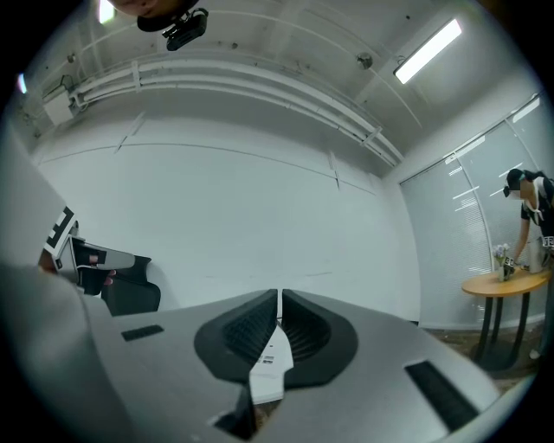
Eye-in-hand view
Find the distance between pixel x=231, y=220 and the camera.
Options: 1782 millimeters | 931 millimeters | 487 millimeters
931 millimeters
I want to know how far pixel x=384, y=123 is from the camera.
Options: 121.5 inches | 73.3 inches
73.3 inches
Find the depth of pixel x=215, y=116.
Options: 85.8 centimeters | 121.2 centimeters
121.2 centimeters
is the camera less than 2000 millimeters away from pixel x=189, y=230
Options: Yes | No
Yes
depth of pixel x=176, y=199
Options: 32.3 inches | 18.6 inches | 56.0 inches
32.3 inches
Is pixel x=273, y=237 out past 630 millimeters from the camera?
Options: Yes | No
Yes
